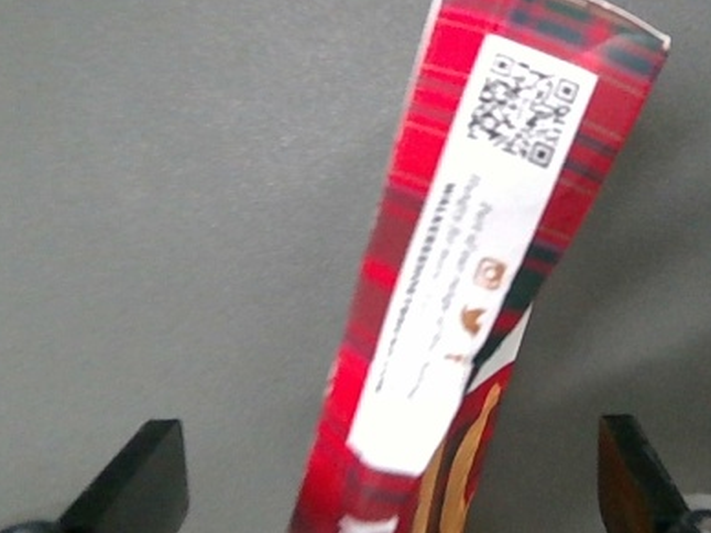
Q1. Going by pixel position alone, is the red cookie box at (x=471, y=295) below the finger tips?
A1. no

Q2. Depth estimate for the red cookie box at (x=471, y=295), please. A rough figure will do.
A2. 113 millimeters

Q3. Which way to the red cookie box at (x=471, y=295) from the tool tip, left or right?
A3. right

